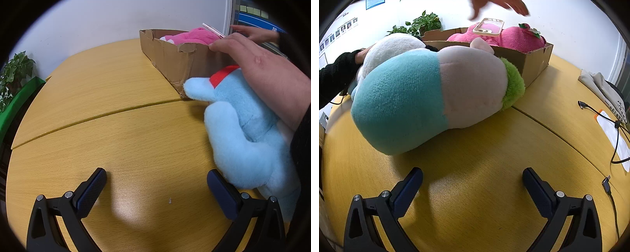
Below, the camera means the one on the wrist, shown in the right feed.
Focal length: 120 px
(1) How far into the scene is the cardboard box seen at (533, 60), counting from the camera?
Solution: Maybe 14.6 centimeters.
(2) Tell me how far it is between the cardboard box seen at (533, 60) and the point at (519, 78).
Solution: About 8.8 centimeters, straight-line.
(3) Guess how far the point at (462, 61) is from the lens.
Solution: I'd estimate 7.9 centimeters.
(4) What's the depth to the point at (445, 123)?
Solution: Its depth is about 9.7 centimeters.
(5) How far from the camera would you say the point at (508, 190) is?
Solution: The camera is 10.3 centimeters from the point at (508, 190).
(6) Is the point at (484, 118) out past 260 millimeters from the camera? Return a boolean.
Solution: False
